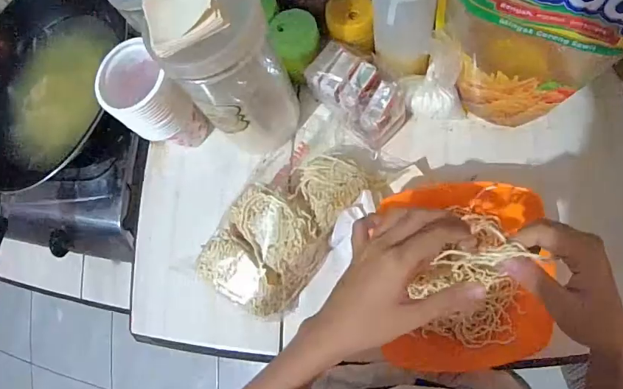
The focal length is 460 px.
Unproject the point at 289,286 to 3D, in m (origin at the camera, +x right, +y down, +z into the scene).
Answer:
(-0.022, 0.088, 0.431)

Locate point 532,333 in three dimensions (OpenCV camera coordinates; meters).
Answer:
(0.205, 0.138, 0.383)

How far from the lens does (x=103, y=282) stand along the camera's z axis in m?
0.713

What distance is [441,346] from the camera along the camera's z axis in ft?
1.341

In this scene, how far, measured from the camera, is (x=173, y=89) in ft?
1.224

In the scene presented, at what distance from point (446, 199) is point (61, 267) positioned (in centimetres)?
67.9

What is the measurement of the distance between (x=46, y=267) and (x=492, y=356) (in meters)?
0.748

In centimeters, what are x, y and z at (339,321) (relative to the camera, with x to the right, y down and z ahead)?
(1.8, 9.2, 31.9)

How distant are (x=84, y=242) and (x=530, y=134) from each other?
619mm

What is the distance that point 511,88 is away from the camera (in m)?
0.376

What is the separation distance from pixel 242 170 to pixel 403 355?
0.258 metres

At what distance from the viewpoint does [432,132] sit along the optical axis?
1.561 ft

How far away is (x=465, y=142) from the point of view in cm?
46.9

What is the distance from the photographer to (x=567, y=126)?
447 mm

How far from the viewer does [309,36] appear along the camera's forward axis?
42.2 cm

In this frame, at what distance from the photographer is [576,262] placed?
0.264 metres
